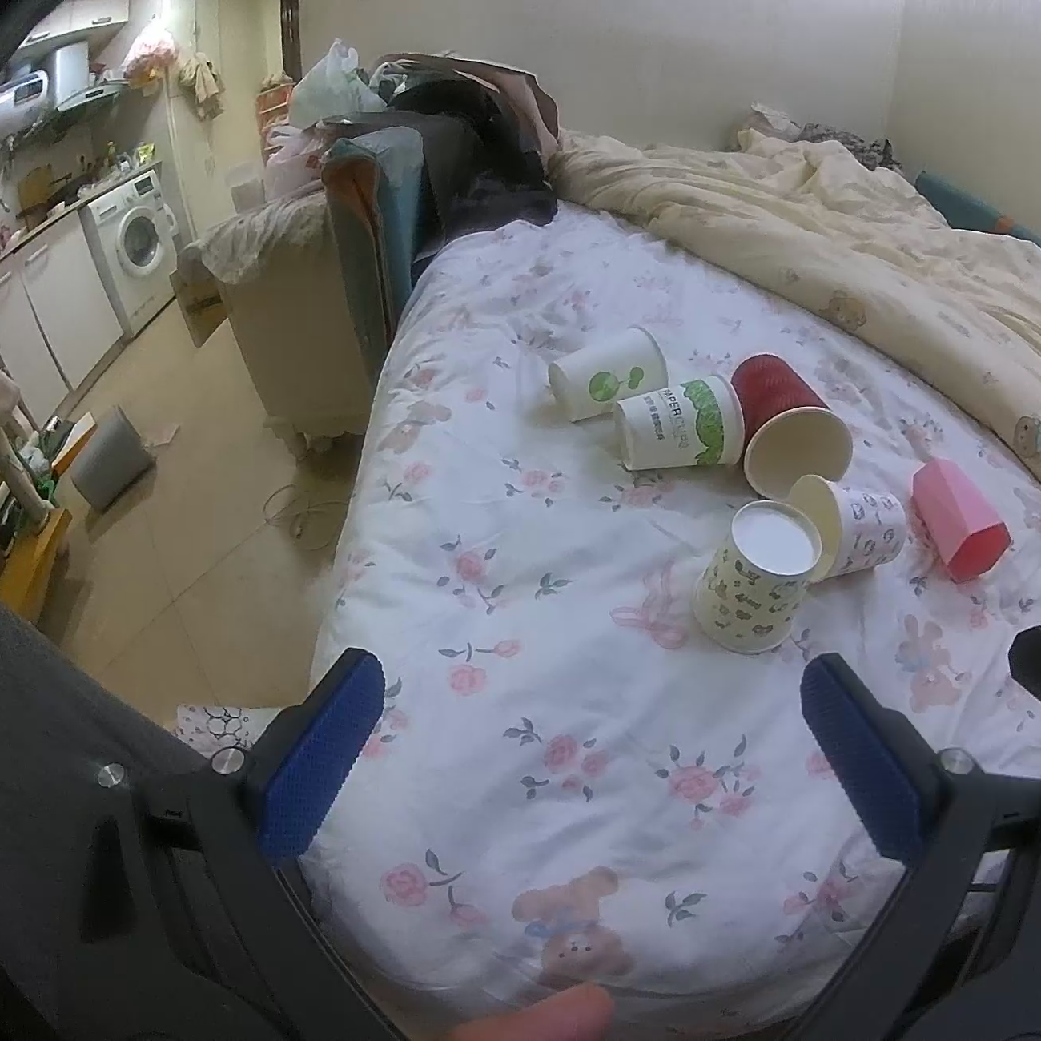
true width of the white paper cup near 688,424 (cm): 5.9
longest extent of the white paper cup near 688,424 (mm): 91
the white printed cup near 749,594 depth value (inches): 10.1
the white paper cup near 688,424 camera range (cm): 34.2
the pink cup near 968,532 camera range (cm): 29.6
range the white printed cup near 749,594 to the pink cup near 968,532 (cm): 20.8
